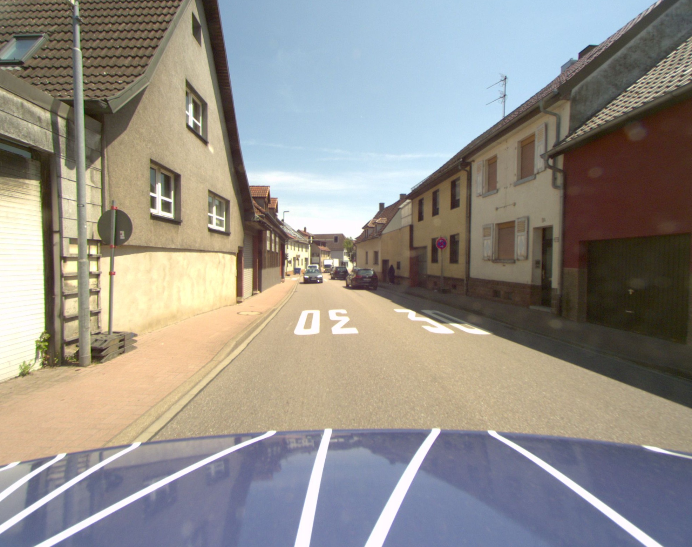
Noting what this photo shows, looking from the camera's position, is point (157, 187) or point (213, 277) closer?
point (157, 187)

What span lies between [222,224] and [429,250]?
12.6 m

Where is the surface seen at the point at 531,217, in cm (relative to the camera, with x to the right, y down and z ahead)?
(593, -182, 1067)

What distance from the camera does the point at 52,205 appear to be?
4294mm

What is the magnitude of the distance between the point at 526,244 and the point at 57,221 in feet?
39.2

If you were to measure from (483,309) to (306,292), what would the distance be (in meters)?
11.7

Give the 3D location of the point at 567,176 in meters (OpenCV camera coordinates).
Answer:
(6.01, -2.65, 9.06)

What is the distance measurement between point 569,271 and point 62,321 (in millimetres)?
11279

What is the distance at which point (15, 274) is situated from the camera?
13.0 ft

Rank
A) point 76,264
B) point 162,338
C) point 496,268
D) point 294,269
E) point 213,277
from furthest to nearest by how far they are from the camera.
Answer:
point 294,269 > point 496,268 > point 213,277 > point 162,338 > point 76,264

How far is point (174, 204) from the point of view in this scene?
7.56 m

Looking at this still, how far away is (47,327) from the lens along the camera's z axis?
14.1 feet

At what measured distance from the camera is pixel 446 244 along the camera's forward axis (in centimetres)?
1693

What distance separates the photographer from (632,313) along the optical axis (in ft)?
25.0

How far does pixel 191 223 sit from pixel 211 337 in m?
3.25

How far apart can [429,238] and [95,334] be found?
17.4 metres

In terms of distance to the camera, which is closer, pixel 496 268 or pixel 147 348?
pixel 147 348

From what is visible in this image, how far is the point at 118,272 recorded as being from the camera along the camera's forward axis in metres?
5.67

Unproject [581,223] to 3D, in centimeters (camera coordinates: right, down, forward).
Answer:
(608, -132, 867)

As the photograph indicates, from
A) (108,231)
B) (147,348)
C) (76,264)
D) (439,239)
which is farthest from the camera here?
(439,239)

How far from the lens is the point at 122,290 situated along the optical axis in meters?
5.76

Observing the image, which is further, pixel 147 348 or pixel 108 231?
pixel 147 348

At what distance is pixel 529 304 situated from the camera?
35.1 ft
